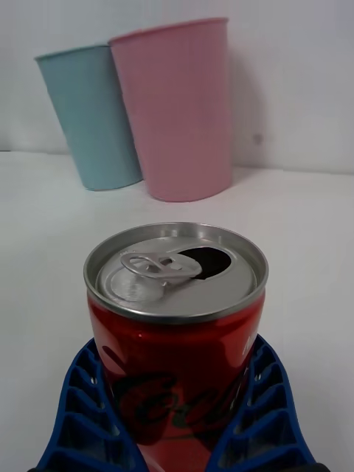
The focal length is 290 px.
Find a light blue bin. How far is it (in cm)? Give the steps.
Position in the image: (92, 118)
Endpoints: (71, 50), (109, 189)
Span in pixels = √((109 - 71)² + (189 - 50)²) = 144 px
True span ≈ 21.7 cm
Distance = focal length × true span / span in pixels = 290 × 21.7 / 144 = 43.7 cm
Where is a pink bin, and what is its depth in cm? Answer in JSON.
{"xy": [181, 111], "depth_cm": 37.2}
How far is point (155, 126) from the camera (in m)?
0.388
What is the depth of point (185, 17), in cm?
45.2
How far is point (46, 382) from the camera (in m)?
0.217
